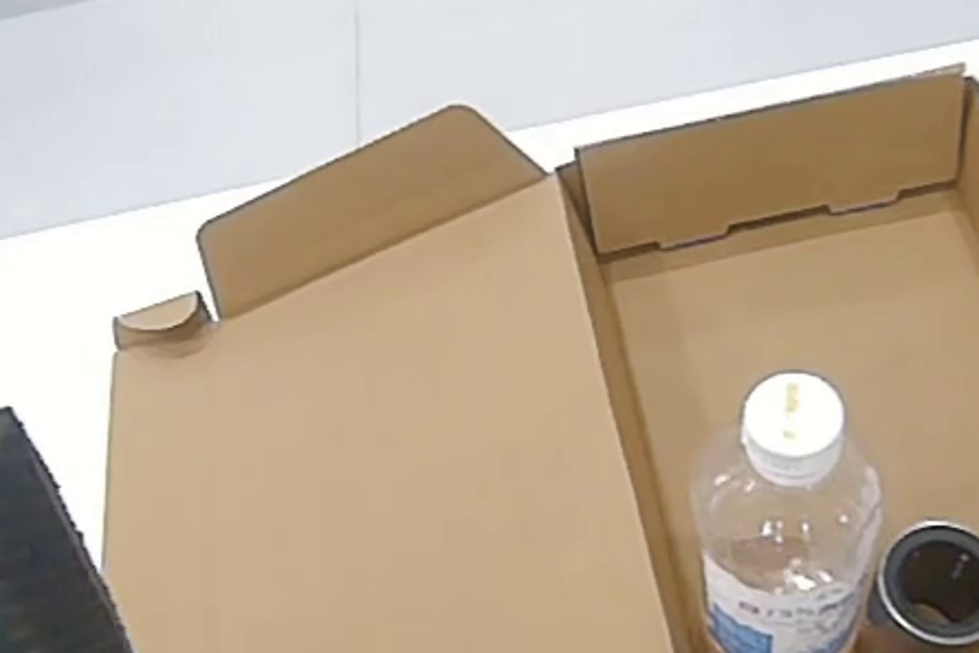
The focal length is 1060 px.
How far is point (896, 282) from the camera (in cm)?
55.1
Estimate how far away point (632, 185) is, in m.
0.544
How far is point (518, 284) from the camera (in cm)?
50.7
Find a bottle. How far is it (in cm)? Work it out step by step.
Position in the image: (790, 497)
Edge pixels: (699, 540), (878, 518)
Size in the image = sqrt((878 - 699)^2 + (540 - 518)^2) = 180 px
Real size: about 6.1 cm
Distance from the camera = focal length * real size / size in the image = 1060 * 6.1 / 180 = 35.9 cm
